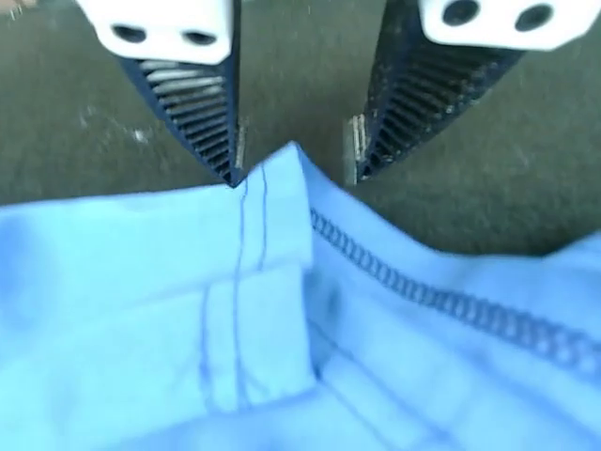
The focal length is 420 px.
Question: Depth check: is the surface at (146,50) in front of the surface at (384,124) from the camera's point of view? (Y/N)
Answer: Y

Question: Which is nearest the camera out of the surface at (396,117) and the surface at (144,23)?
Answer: The surface at (144,23)

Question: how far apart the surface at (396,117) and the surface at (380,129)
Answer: 7 mm

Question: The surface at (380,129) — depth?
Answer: 109 mm

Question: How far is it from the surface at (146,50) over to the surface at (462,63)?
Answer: 61 mm

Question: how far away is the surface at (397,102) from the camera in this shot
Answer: 98 mm

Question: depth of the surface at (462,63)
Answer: 85 mm

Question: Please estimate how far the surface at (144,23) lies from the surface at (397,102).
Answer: 56 mm

